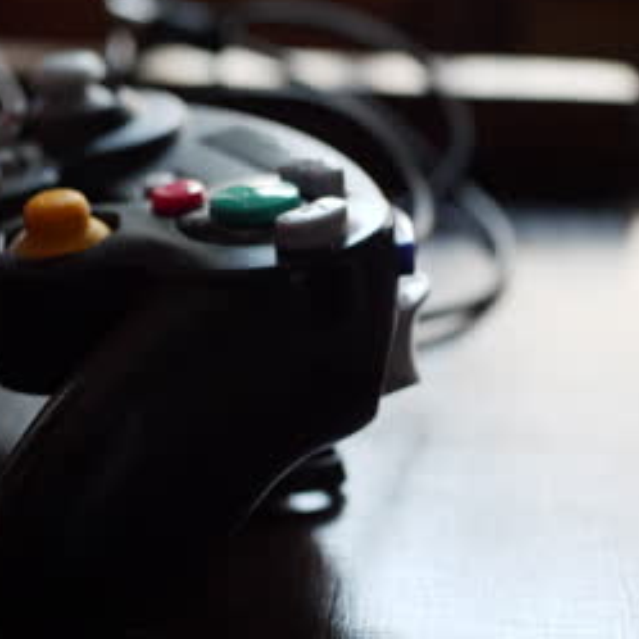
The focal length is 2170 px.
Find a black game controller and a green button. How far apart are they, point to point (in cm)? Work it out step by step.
Black game controller: at (124, 322), depth ≈ 37.4 cm
Green button: at (252, 204), depth ≈ 38.3 cm
Difference in the image plane ≈ 3.1 cm
Depth difference = 38.3 − 37.4 = 0.9 cm
Total distance = √(difference in the image plane² + depth difference²) = √(3.1² + 0.9²) = 3.2 cm
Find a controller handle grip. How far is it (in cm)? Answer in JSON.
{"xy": [178, 442], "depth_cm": 36.2}
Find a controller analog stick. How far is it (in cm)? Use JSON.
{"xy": [57, 227], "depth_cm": 38.6}
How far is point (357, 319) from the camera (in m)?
0.376
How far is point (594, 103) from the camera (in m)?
0.572
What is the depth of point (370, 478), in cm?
42.2
